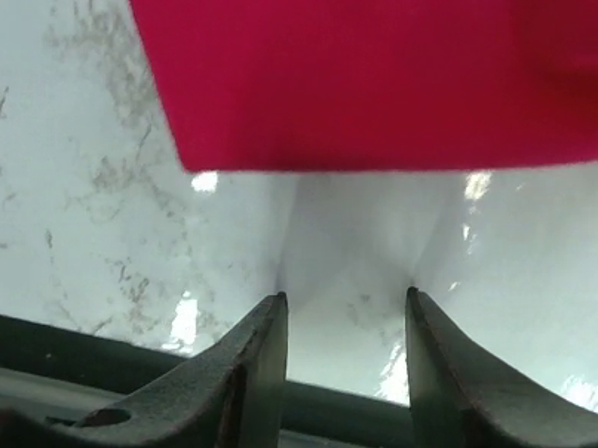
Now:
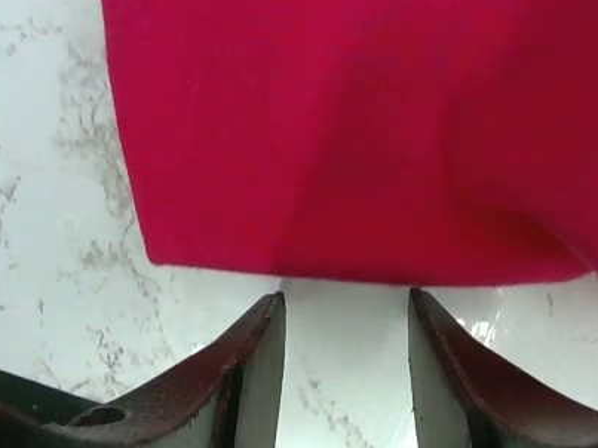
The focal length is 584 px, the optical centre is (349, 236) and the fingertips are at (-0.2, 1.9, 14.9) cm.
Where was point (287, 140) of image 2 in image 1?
[331, 13]
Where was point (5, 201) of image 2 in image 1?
out of view
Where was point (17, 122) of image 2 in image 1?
out of view
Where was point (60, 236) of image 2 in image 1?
[63, 156]
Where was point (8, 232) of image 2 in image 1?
[0, 156]
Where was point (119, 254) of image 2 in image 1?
[136, 171]
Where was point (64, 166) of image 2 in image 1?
[61, 70]
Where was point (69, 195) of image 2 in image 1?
[69, 104]
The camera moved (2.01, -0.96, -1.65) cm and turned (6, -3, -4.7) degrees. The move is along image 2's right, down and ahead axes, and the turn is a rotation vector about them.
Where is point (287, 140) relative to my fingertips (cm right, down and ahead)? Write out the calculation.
Match in image 1: (331, 13)
Lens distortion: small
Without the rotation = (331, 13) rotated by (-6, 3, 4.7) degrees = (377, 81)
Parallax in x = 377 − 287 = 90 px
Pixels from centre = 377 − 349 = 28 px
Depth = (focal length × move right − pixels from centre × move ahead) / parallax = (584 × 2.01 − 28 × (-1.65)) / 90 = (1173.84 − (-46.2)) / 90 = 1220.04 / 90 = 13.6 cm
Right of the camera = (x − centre x) × depth / focal length = (287 − 349) × 13.6 / 584 = -1.4 cm
Down from the camera = (y − centre y) × depth / focal length = (140 − 236) × 13.6 / 584 = -2.2 cm
Offset = (right, down, depth) − fingertips = (-1.4, -2.2, 13.6) − (-0.2, 1.9, 14.9) = (-1.2, -4.1, -1.3) cm
Would closing now pinch that exact spot? no
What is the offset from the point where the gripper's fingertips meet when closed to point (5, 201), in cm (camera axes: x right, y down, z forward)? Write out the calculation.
Match in image 1: out of view, so can't triangulate
Estimated depth ≈ 15.5 cm
Right of the camera ≈ -9.3 cm
Down from the camera ≈ -1.0 cm
Offset = (right, down, depth) − fingertips = (-9.3, -1.0, 15.5) − (-0.2, 1.9, 14.9) = (-9.1, -2.9, 0.6) cm
Would closing now pinch that exact spot? no
